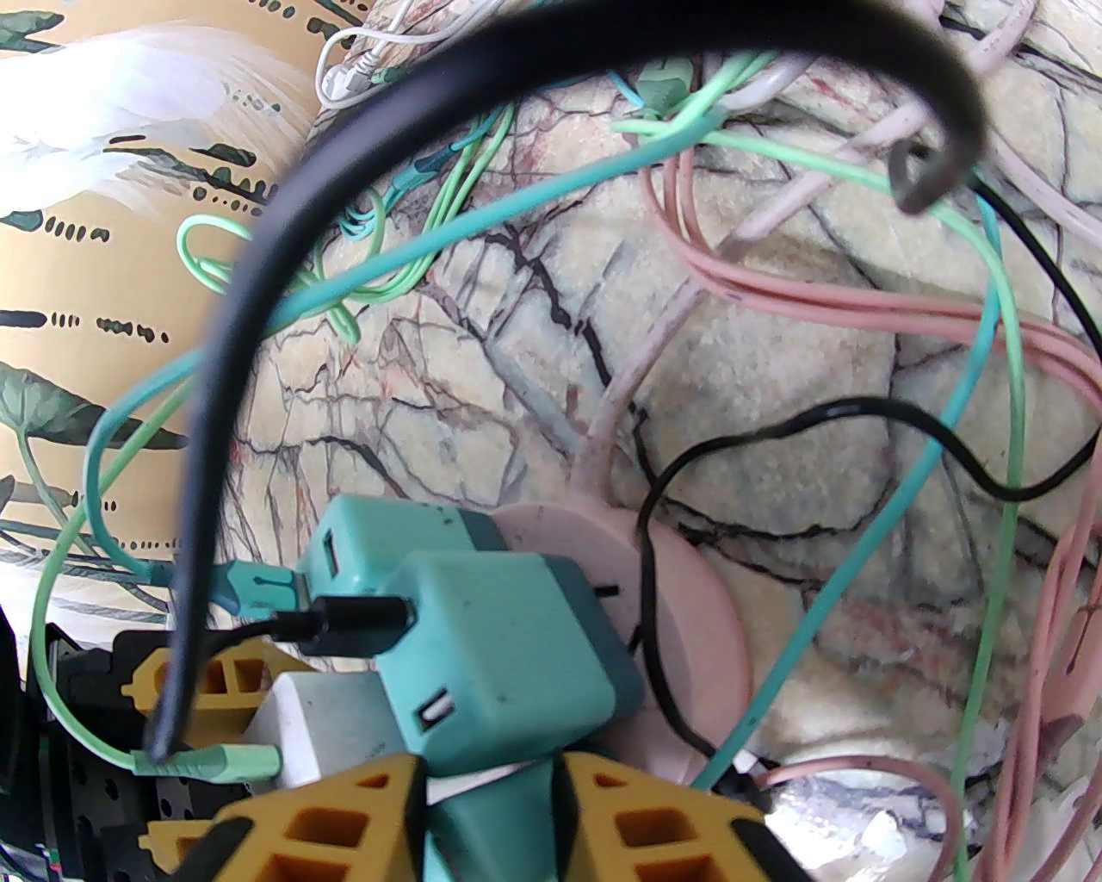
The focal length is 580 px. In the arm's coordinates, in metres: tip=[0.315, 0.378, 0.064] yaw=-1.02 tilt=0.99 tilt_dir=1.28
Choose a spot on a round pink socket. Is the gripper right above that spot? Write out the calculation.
Round pink socket: pixel (702, 638)
Spot straight below the gripper: (509, 734)
Error right in the image ≈ 0.013 m
Error up in the image ≈ 0.012 m
Image right, in the arm's axes = (cos(yaw), sin(yaw)) = (cos(-1.02), sin(-1.02)) = (0.523, -0.852)
Image up, in the arm's axes = (-sin(yaw), cos(yaw)) = (0.852, 0.523)
Move = error right × image right + error up × image up = 0.013 × (0.523, -0.852) + 0.012 × (0.852, 0.523) = (0.017, -0.005) m
New position = tip + move = (0.315, 0.378) + (0.017, -0.005) = (0.332, 0.373) m
Length of the move = √(0.017² + (-0.005)²) = 0.018 m
Lined up (within 0.02 m)? 0.018 < 0.02, so yes
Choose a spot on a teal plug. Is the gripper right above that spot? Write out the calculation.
Teal plug: pixel (362, 540)
Spot straight below the gripper: (509, 734)
Error right in the image ≈ -0.039 m
Error up in the image ≈ 0.034 m
Image right, in the arm's axes = (cos(yaw), sin(yaw)) = (cos(-1.02), sin(-1.02)) = (0.523, -0.852)
Image up, in the arm's axes = (-sin(yaw), cos(yaw)) = (0.852, 0.523)
Move = error right × image right + error up × image up = -0.039 × (0.523, -0.852) + 0.034 × (0.852, 0.523) = (0.009, 0.051) m
New position = tip + move = (0.315, 0.378) + (0.009, 0.051) = (0.324, 0.429) m
Length of the move = √(0.009² + 0.051²) = 0.052 m
Lined up (within 0.02 m)? 0.052 ≥ 0.02, so no
